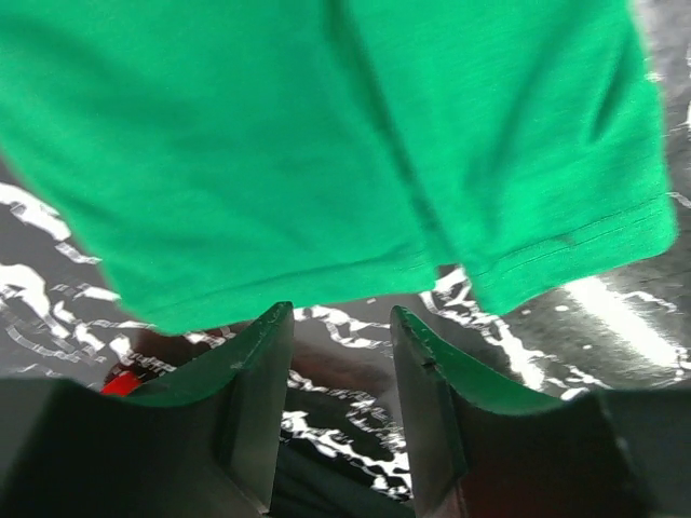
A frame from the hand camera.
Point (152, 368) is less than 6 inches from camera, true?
no
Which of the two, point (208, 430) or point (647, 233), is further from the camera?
point (647, 233)
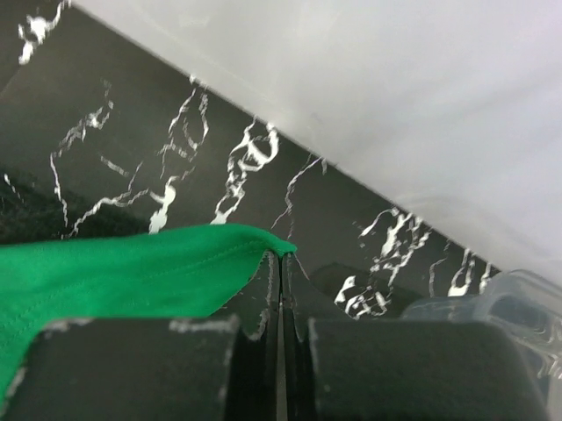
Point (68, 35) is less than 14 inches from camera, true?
yes
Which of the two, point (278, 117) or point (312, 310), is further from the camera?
point (278, 117)
